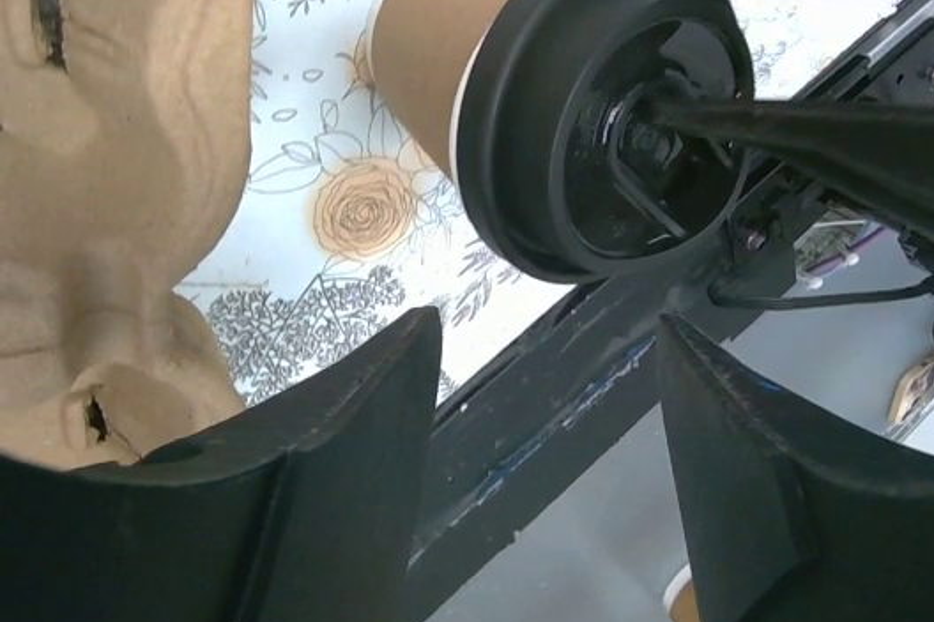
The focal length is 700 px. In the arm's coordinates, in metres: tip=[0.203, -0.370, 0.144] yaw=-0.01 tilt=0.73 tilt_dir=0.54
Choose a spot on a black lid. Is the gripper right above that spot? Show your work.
Black lid: at (579, 191)
Where the gripper would land: (327, 150)
Offset right in the image ≈ 0.020 m
Offset up in the image ≈ 0.022 m (as if seen from straight overhead; perspective puts the point's pixel below the landing spot)
Image right, in the arm's axes = (cos(yaw), sin(yaw)) = (cos(-0.01), sin(-0.01)) = (1.000, -0.010)
Image up, in the arm's axes = (-sin(yaw), cos(yaw)) = (0.010, 1.000)
Move = offset right × image right + offset up × image up = 0.020 × (1.000, -0.010) + 0.022 × (0.010, 1.000) = (0.020, 0.022) m
Goal = tip + move = (0.203, -0.370) + (0.020, 0.022) = (0.223, -0.348) m
Distance to move = √(0.020² + 0.022²) = 0.030 m
Lined up (within 0.02 m)? 0.030 ≥ 0.02, so no
